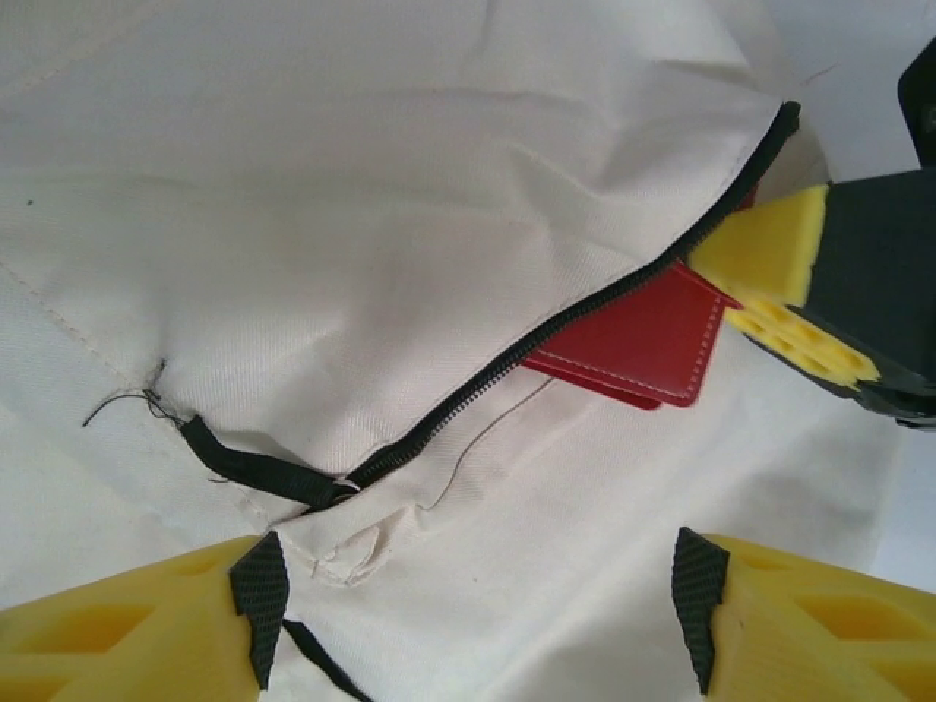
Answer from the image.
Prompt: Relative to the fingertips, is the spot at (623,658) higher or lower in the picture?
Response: Lower.

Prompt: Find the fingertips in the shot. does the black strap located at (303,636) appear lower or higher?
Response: Lower.

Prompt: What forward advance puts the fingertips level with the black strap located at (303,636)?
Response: 7.1 centimetres.

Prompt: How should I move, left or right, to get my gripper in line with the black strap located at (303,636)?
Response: Left.

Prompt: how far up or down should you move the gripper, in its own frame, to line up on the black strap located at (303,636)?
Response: Down by 11.0 centimetres.

